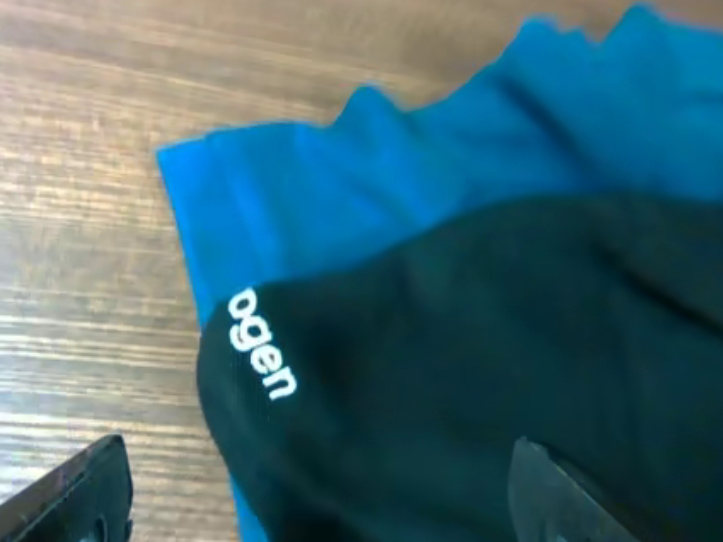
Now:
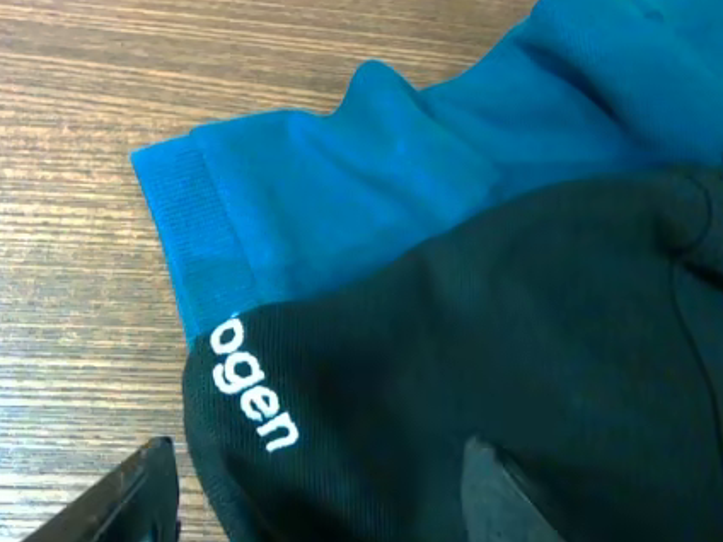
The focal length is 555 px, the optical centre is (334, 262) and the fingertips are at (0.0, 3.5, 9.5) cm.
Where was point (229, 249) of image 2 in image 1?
[238, 237]
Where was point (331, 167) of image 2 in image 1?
[328, 173]
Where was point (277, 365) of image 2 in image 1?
[281, 330]
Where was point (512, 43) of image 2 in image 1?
[484, 79]
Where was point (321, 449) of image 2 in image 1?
[313, 398]
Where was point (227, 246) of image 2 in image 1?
[237, 234]
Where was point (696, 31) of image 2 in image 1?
[640, 79]
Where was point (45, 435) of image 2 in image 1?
[75, 384]
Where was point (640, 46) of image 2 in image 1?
[590, 90]
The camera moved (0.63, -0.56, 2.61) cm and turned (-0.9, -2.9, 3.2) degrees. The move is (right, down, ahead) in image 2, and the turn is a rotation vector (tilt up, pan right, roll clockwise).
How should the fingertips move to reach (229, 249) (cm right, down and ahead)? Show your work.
Match in image 1: (238, 237)
Lens distortion: small
Corrected for the turn = (238, 237) rotated by (0.9, 2.9, -3.2) degrees = (265, 233)
Parallax in x = 265 - 229 = 36 px
Pixels from centre = 265 - 334 = -69 px
Depth = (focal length * move right - pixels from centre * move ahead) / parallax = (555 * 0.63 - (-69) * 2.61) / 36 = (349.65 - (-180.09)) / 36 = 529.74 / 36 = 14.7 cm
Right of the camera = (x - centre x) * depth / focal length = (229 - 334) * 14.7 / 555 = -2.8 cm
Down from the camera = (y - centre y) * depth / focal length = (249 - 262) * 14.7 / 555 = -0.3 cm
Offset = (right, down, depth) - fingertips = (-2.8, -0.3, 14.7) - (0.0, 3.5, 9.5) = (-2.8, -3.8, 5.2) cm
Between the fingers? no
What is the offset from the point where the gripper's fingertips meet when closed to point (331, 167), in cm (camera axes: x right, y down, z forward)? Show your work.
Match in image 1: (328, 173)
Lens distortion: small
Corrected for the turn = (328, 173) rotated by (0.9, 2.9, -3.2) degrees = (351, 164)
Parallax in x = 351 - 331 = 20 px
Pixels from centre = 351 - 334 = 17 px
Depth = (focal length * move right - pixels from centre * move ahead) / parallax = (555 * 0.63 - 17 * 2.61) / 20 = (349.65 - 44.37) / 20 = 305.28 / 20 = 15.3 cm
Right of the camera = (x - centre x) * depth / focal length = (331 - 334) * 15.3 / 555 = -0.1 cm
Down from the camera = (y - centre y) * depth / focal length = (167 - 262) * 15.3 / 555 = -2.6 cm
Offset = (right, down, depth) - fingertips = (-0.1, -2.6, 15.3) - (0.0, 3.5, 9.5) = (-0.1, -6.1, 5.8) cm
Between the fingers? no
